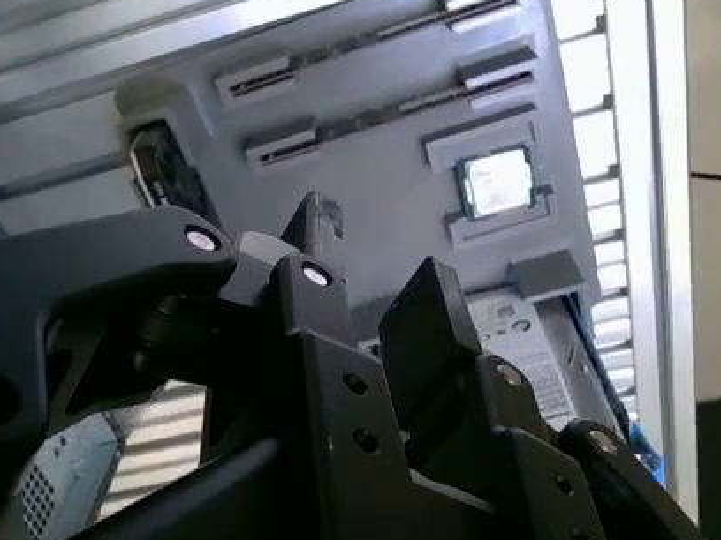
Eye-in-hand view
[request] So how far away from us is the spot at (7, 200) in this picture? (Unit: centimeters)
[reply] ~38.1 centimeters
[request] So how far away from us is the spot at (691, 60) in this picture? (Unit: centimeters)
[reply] ~112.7 centimeters
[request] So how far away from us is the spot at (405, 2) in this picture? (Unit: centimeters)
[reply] ~32.7 centimeters
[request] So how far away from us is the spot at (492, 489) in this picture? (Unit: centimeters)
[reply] ~9.3 centimeters
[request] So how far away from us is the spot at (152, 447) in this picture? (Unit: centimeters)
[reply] ~47.5 centimeters
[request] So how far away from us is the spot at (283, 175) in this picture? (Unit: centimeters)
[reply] ~36.6 centimeters
